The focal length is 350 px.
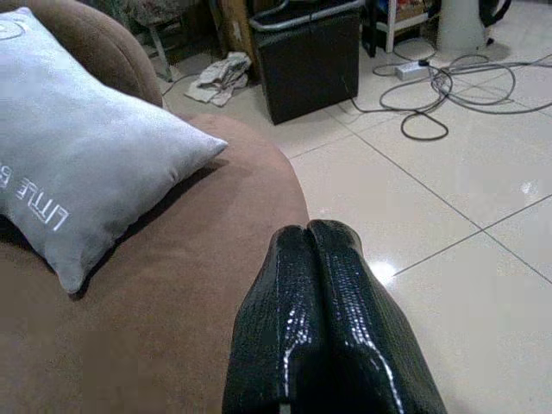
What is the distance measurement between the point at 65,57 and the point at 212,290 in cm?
42.6

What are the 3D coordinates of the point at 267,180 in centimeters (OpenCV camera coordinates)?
(-1.4, -4.0, 53.3)

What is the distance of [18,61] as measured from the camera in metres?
0.481

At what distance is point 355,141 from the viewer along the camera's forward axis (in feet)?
4.015

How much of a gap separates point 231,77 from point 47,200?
4.473 feet

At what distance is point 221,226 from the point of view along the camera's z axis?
0.448 m

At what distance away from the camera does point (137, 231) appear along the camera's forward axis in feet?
1.480

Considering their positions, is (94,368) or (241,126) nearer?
(94,368)

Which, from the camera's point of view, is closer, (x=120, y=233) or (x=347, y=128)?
(x=120, y=233)

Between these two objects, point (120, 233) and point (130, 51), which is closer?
point (120, 233)

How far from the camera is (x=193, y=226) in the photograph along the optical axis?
448mm

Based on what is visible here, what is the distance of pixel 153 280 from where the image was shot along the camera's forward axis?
396 mm

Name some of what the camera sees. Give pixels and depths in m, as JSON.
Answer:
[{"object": "sofa seat", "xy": [156, 294], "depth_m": 0.384}]

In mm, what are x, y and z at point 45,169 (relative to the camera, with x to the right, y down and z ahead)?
(-264, -43, 405)

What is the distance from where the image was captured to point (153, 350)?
1.131 feet

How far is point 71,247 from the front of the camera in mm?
391

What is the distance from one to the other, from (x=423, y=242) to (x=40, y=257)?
78.9 cm

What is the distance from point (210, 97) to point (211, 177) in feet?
3.934
